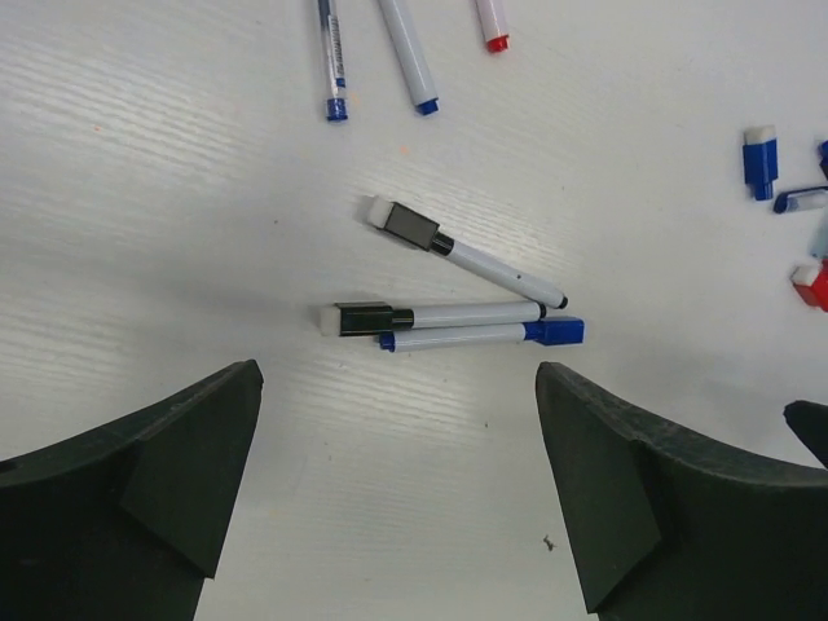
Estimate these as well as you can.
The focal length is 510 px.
From the camera, how far is the slim white pen barrel at x=475, y=261?
Options: 116 mm | 58 mm | 229 mm
Answer: 229 mm
Measure the gap from the fingertips to the red cap at x=498, y=44.
Options: 153 mm | 73 mm | 35 mm | 320 mm
Answer: 153 mm
Suppose you drive the end effector forward by 40 mm. Would you still come up short of the blue cap at x=562, y=330?
Options: Yes | No
Answer: Yes
Is the blue cap at x=562, y=330 on the gripper's right or left side?
Options: left | right
Answer: right
